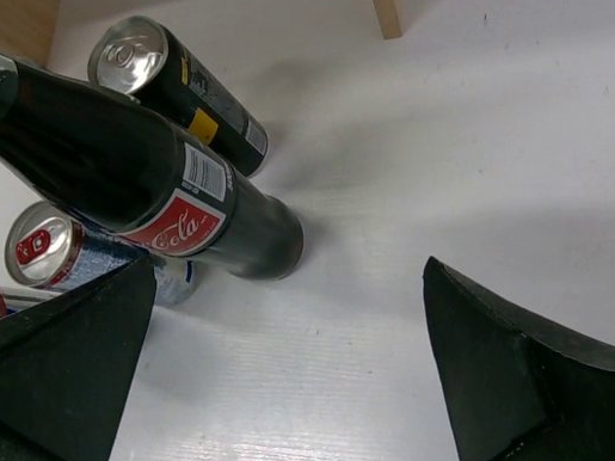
<question>closer to camera: the spot at column 438, row 221 or the dark can at column 180, row 87?</question>
<answer>The dark can at column 180, row 87</answer>
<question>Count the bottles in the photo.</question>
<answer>one bottle</answer>
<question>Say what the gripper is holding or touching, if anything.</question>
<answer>The gripper doesn't appear to be holding anything, as the space between its jaws is empty.</answer>
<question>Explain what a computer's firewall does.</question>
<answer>A firewall monitors network traffic and blocks connections that its security rules don't allow.</answer>
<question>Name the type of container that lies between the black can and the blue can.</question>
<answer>a dark bottle with a red label</answer>
